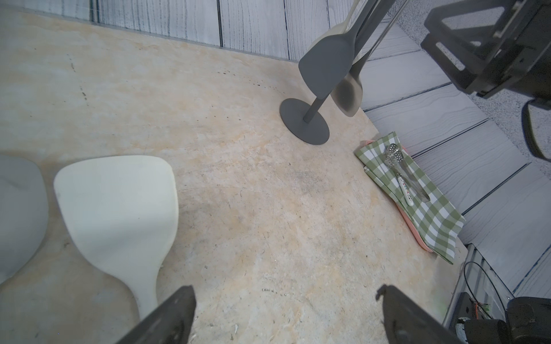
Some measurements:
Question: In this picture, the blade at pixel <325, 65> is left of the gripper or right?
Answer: Confirmed: right.

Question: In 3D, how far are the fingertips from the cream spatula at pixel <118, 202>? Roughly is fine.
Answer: Distance is 8 in.

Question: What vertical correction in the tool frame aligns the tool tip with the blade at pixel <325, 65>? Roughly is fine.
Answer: In the gripper's own frame, the vertical correction needed to align with the blade at pixel <325, 65> is 4 in up.

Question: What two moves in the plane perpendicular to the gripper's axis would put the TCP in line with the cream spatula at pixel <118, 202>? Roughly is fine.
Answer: Shift 7 in to the left and 1 in down.

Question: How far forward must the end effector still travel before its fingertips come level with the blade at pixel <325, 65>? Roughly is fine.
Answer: Approximately 13 in.

